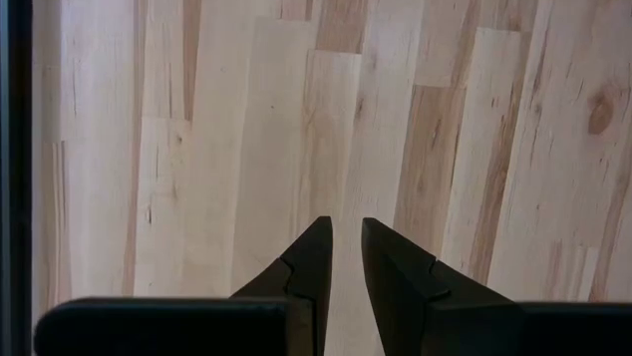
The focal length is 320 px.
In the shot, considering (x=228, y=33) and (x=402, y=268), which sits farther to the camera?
(x=228, y=33)

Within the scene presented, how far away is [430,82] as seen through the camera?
26.3 centimetres

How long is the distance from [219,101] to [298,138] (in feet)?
0.240

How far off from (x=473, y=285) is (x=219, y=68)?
0.260 m

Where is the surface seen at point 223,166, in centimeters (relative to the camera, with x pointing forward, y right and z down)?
(27.7, -7.9, -1.0)

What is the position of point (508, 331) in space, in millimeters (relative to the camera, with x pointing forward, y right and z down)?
(37, 23, 18)

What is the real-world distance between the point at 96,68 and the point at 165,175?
0.107 m

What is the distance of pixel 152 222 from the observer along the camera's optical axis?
0.285 m

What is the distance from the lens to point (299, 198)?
0.277 meters

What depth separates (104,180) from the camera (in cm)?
28.3

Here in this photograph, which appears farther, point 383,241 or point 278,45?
point 278,45

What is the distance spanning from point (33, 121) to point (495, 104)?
393mm

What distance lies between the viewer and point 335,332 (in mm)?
287

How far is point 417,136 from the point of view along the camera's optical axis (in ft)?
0.878

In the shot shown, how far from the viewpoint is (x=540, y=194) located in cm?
26.7

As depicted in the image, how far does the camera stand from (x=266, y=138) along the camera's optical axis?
0.897 feet

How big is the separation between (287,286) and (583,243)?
12.35 inches

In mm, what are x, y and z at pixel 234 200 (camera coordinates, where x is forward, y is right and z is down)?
(280, -70, 20)

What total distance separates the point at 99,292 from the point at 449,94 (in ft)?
1.165

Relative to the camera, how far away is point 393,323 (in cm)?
7.6
